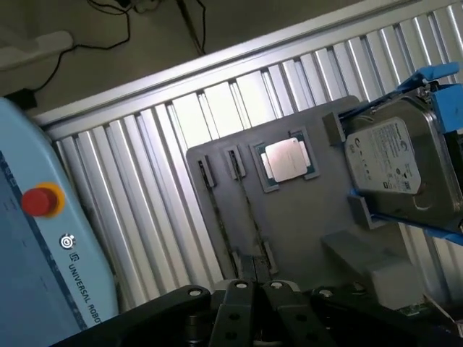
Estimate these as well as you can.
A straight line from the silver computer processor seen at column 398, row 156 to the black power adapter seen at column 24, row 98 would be one thousand four hundred seventy-five millimetres long.
